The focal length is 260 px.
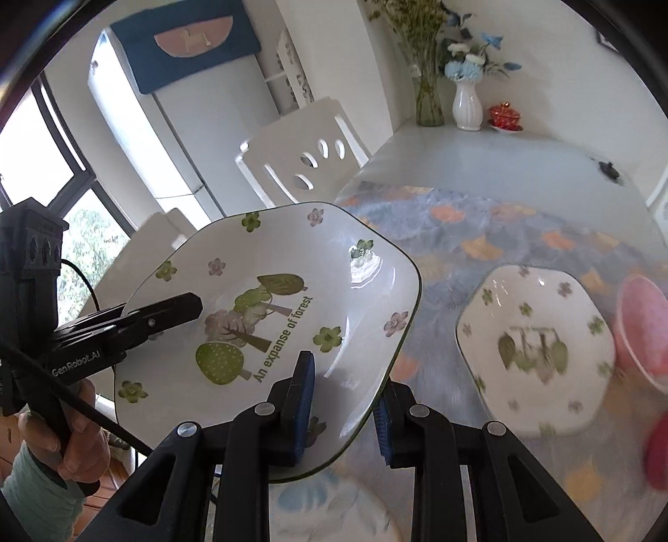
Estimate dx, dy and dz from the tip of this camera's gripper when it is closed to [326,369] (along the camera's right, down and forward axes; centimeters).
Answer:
(-0.6, -0.1, -0.7)

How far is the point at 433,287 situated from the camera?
0.288m

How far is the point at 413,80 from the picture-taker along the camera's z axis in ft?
1.738

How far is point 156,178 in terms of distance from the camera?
78.9 centimetres

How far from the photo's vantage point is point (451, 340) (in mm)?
244

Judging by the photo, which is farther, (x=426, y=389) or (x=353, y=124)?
(x=353, y=124)

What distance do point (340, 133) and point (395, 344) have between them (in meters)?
0.638

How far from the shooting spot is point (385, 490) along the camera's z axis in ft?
0.572

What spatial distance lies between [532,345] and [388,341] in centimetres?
21.0

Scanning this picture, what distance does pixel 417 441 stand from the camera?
67 millimetres

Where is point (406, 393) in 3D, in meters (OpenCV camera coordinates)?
(0.026, 0.036, 0.088)

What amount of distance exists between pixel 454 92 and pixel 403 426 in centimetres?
84.4

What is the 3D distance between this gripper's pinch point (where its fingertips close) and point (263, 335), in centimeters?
4.8

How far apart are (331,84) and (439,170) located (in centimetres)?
44.7

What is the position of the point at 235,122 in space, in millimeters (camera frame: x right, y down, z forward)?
(-375, -650, 749)

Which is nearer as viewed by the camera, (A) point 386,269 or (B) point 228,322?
(A) point 386,269

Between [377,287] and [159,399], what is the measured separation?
0.151m

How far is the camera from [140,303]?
0.149 meters

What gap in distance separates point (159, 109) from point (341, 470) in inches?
38.65

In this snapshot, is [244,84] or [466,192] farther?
[244,84]

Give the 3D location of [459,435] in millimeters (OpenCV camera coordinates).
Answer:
(39, 44, 66)

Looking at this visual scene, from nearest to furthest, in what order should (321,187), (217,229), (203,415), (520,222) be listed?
1. (203,415)
2. (217,229)
3. (520,222)
4. (321,187)

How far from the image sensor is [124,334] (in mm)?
109

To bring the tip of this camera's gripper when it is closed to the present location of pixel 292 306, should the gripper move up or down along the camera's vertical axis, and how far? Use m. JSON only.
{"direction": "up", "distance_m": 0.030}

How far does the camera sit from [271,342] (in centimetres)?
14.1

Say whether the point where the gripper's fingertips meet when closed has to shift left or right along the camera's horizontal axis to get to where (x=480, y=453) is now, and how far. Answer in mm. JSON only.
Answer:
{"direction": "right", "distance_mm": 43}

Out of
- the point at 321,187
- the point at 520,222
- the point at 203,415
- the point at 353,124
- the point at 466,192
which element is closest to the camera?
the point at 203,415
